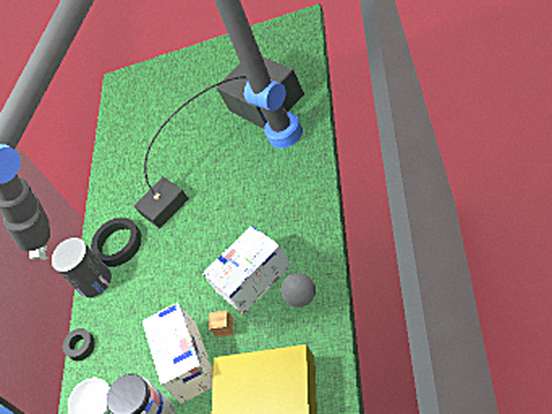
| the jar at (141, 408) z-depth (metres) | 1.23 |
| excess range of the spot at pixel (149, 118) relative to the bowl at (88, 401) (metres) | 0.39 |
| farther of the spot at pixel (538, 272) and the spot at pixel (143, 401) | spot at pixel (538, 272) |
| the box at (178, 353) z distance from camera (metres) | 1.30 |
| the spot at pixel (543, 325) distance to camera (metres) | 2.11 |
| the spot at pixel (191, 288) camera depth (metres) | 1.46 |
| depth of the spot at pixel (209, 288) (metres) | 1.45 |
